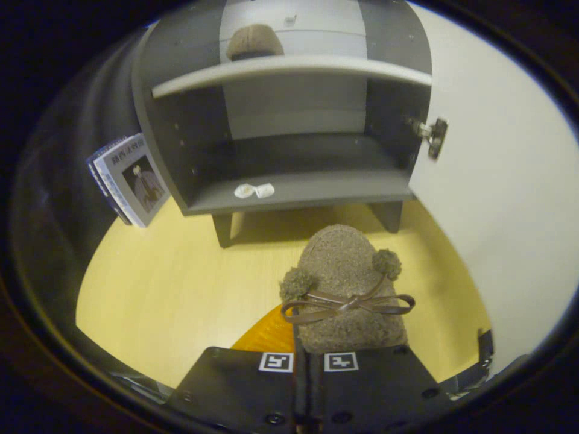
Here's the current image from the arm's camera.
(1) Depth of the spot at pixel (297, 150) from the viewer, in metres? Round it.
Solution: 0.39 metres
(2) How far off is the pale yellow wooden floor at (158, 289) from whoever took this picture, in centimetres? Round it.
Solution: 29 centimetres
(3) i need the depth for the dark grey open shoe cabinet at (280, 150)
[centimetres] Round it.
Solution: 39 centimetres
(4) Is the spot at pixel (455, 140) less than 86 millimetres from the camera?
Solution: No
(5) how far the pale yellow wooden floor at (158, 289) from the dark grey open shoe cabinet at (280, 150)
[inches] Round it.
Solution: 16 inches
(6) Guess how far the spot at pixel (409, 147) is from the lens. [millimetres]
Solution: 251 millimetres
